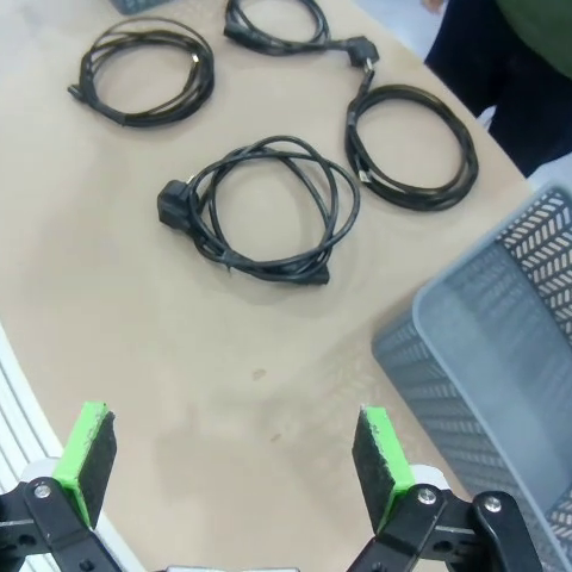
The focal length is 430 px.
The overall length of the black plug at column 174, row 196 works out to 2 inches.
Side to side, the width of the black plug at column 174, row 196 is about 1 inch.
